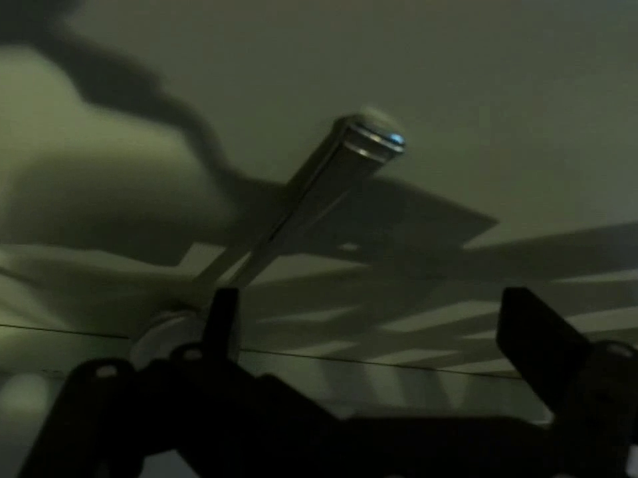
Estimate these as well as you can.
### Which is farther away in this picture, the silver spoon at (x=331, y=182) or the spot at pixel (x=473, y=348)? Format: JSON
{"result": "spot at pixel (x=473, y=348)"}

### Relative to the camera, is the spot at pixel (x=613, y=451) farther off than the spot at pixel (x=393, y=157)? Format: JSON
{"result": false}

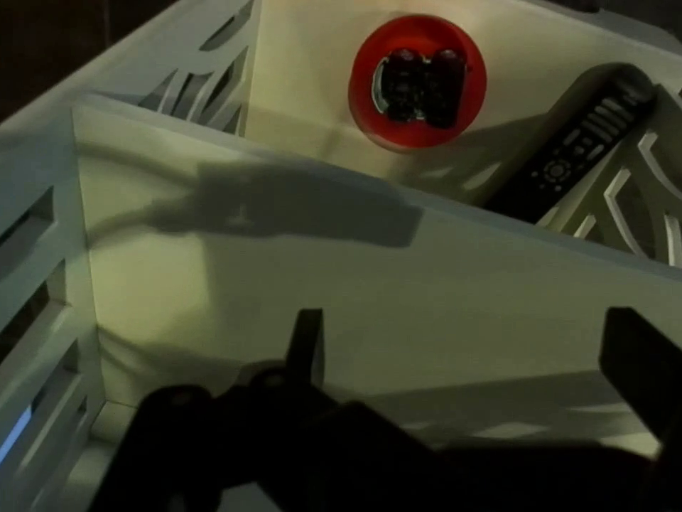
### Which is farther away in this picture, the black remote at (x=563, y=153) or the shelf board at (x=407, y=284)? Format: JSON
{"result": "black remote"}

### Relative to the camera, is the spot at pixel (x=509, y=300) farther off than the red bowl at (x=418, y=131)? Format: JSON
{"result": false}

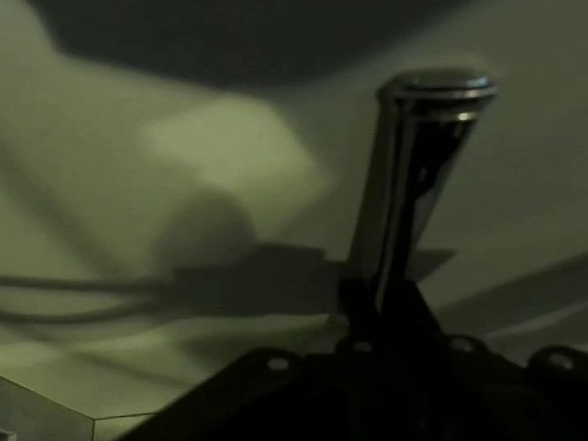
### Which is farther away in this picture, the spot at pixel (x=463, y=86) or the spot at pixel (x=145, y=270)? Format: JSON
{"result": "spot at pixel (x=145, y=270)"}

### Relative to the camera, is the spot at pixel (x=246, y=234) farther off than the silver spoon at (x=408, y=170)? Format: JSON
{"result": true}

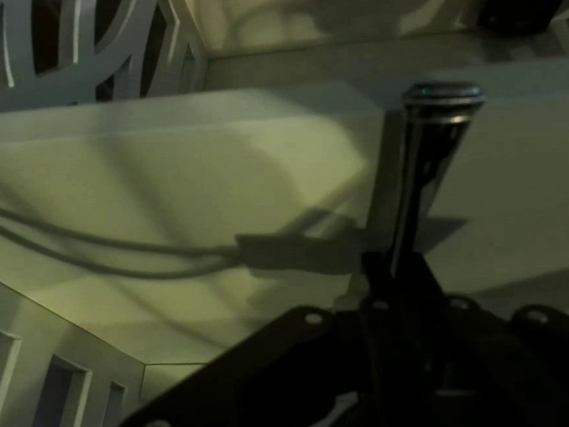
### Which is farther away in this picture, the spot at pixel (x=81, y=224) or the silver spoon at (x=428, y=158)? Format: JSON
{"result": "spot at pixel (x=81, y=224)"}

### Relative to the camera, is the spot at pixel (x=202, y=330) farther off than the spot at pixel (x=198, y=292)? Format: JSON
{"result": true}

